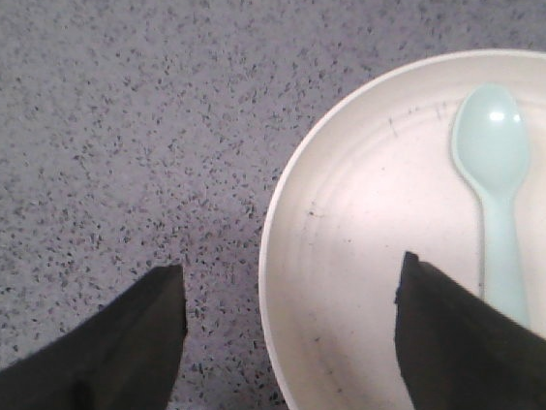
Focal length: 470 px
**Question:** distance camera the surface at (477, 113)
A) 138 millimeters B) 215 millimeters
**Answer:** B

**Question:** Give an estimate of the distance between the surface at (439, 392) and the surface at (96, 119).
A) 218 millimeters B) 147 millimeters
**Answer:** A

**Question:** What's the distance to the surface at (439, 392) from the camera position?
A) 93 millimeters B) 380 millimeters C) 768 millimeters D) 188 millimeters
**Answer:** A

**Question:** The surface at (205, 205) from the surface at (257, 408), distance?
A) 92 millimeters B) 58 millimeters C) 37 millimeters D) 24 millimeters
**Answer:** A

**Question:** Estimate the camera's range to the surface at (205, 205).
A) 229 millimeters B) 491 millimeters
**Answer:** A

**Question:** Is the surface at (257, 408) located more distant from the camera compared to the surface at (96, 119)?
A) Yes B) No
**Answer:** B

